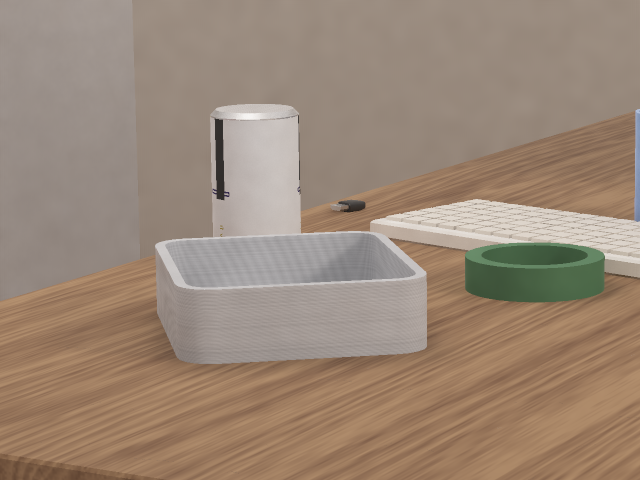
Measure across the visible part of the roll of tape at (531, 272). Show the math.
Physical size ≈ 9.8 cm
Edges: (465, 272), (604, 272)
Apparent size = 604 − 465 = 139 px
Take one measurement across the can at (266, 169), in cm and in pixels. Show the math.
Physical size ≈ 6.5 cm
Edges: (211, 171), (299, 168)
Apparent size = √((299 − 211)² + (171 − 168)²) = 88 px
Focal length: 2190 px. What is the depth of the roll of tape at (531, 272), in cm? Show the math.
Distance = focal length × physical size / apparent size = 2190 × 9.8 / 139 = 154.4 cm
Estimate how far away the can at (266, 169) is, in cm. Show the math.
Distance = focal length × physical size / apparent size = 2190 × 6.5 / 88 = 161.8 cm
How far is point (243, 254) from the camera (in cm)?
152.5
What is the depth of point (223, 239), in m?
1.52
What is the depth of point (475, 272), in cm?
154.4
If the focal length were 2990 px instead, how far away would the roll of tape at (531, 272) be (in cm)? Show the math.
Distance = focal length × physical size / apparent size = 2990 × 9.8 / 139 = 210.8 cm
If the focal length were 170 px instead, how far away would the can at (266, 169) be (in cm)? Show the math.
Distance = focal length × physical size / apparent size = 170 × 6.5 / 88 = 12.6 cm
